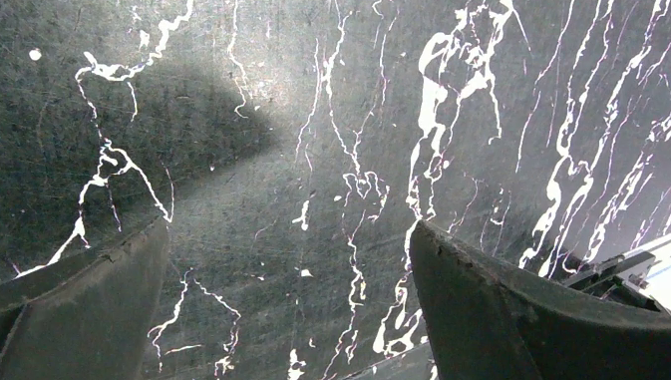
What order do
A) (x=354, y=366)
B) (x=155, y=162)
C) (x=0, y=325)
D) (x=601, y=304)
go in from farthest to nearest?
(x=354, y=366), (x=155, y=162), (x=601, y=304), (x=0, y=325)

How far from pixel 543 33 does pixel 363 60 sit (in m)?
0.12

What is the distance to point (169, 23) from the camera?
13.4 centimetres

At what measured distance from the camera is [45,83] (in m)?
0.12

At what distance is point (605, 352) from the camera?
0.06m

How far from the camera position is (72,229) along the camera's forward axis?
0.474 feet

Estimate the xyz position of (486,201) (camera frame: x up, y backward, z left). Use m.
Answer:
(-0.007, -0.287, -0.096)

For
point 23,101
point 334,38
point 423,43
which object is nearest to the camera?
point 23,101

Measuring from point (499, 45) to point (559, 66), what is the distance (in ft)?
0.21

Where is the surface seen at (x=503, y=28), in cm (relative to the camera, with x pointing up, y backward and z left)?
(8.3, -22.5, -8.5)

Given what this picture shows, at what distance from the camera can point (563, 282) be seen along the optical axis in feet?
1.41

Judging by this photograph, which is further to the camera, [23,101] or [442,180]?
[442,180]

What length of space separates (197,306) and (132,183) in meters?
0.07

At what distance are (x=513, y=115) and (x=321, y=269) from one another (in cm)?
14.6

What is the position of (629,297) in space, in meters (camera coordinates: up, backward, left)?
(-0.108, -0.463, -0.294)

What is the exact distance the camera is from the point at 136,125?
0.14 meters

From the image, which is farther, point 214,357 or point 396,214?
point 396,214

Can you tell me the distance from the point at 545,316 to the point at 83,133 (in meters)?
0.14

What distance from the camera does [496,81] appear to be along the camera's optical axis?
0.787ft

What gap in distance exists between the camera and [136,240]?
115mm

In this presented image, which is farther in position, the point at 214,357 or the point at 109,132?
the point at 214,357

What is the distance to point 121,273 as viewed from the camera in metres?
0.10
